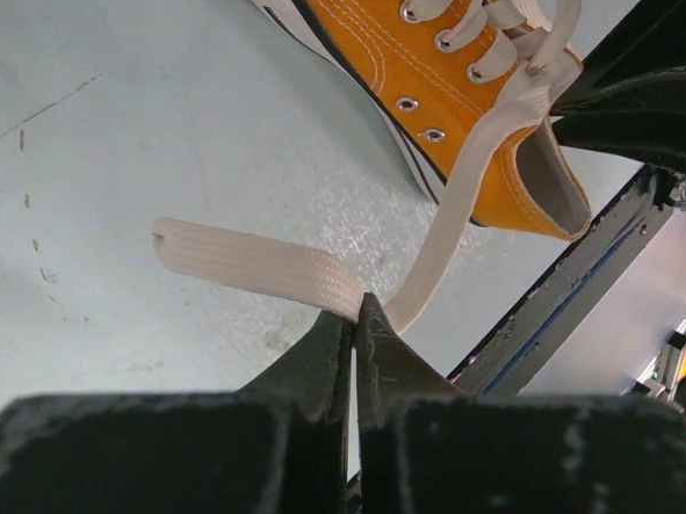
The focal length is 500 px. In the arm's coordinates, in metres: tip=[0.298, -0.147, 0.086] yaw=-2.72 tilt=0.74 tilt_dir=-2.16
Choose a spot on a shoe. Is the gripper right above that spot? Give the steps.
Shoe: at (462, 71)
Spot straight below the gripper: (234, 207)
Error right in the image ≈ 0.068 m
Error up in the image ≈ 0.054 m
Image right, in the arm's axes = (cos(yaw), sin(yaw)) = (cos(-2.72), sin(-2.72)) = (-0.912, -0.409)
Image up, in the arm's axes = (-sin(yaw), cos(yaw)) = (0.409, -0.912)
Move = error right × image right + error up × image up = 0.068 × (-0.912, -0.409) + 0.054 × (0.409, -0.912) = (-0.040, -0.077) m
Target = tip + move = (0.298, -0.147) + (-0.040, -0.077) = (0.258, -0.224) m
Length of the move = √((-0.040)² + (-0.077)²) = 0.087 m
Lined up (within 0.02 m)? 0.087 ≥ 0.02, so no
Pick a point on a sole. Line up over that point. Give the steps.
Sole: at (284, 15)
Spot straight below the gripper: (234, 207)
Error right in the image ≈ 0.018 m
Error up in the image ≈ 0.073 m
Image right, in the arm's axes = (cos(yaw), sin(yaw)) = (cos(-2.72), sin(-2.72)) = (-0.912, -0.409)
Image up, in the arm's axes = (-sin(yaw), cos(yaw)) = (0.409, -0.912)
Move = error right × image right + error up × image up = 0.018 × (-0.912, -0.409) + 0.073 × (0.409, -0.912) = (0.013, -0.074) m
Target = tip + move = (0.298, -0.147) + (0.013, -0.074) = (0.311, -0.221) m
Length of the move = √(0.013² + (-0.074)²) = 0.075 m
Lined up already (within 0.02 m)? 0.075 ≥ 0.02, so no
